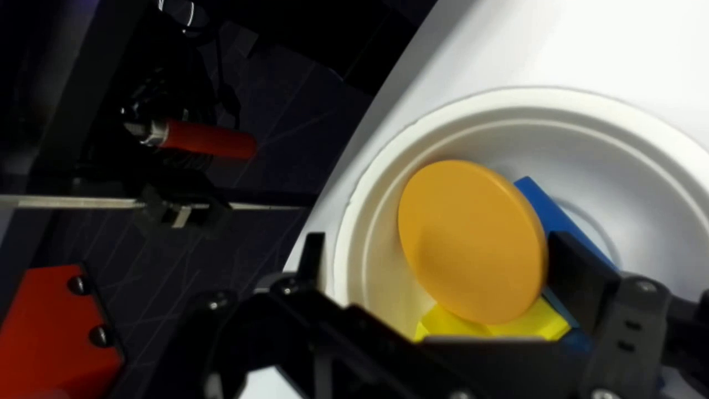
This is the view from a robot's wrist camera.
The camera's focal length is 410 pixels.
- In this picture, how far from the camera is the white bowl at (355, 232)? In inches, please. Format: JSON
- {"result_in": 7.7}
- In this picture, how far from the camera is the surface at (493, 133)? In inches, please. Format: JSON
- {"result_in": 6.8}
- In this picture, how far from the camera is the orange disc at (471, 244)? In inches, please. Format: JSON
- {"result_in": 6.8}
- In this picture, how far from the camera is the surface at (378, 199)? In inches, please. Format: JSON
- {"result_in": 7.6}
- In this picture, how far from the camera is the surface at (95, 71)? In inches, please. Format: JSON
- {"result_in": 6.5}
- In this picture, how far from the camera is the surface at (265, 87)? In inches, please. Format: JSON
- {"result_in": 55.5}
